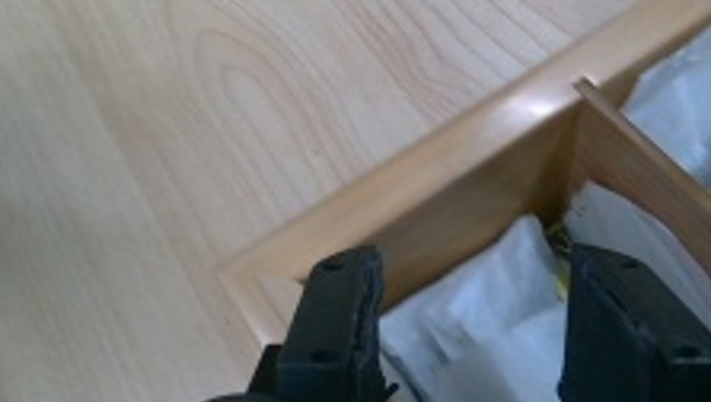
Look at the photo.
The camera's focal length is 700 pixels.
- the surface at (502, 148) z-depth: 0.13 metres.
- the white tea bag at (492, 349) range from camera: 0.13 metres.
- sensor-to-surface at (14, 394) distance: 0.20 metres.
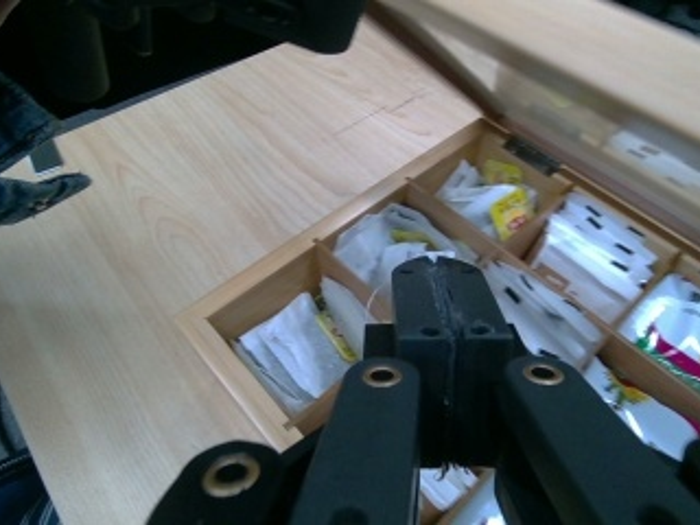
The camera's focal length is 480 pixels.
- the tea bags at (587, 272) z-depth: 0.24 metres.
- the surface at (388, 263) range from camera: 0.27 metres.
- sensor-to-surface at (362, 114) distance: 0.43 metres.
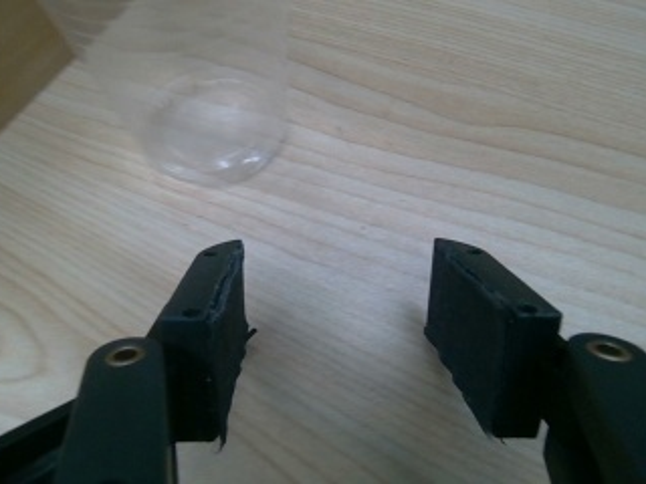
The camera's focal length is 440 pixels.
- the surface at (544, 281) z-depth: 0.12 metres.
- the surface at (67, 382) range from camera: 0.10 metres.
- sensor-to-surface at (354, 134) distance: 0.15 metres.
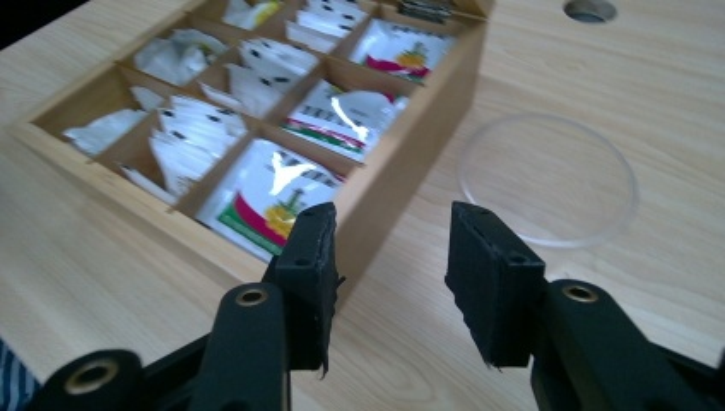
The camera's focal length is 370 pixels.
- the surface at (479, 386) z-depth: 0.20 metres.
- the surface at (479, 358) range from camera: 0.20 metres.
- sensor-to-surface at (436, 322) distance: 0.22 metres.
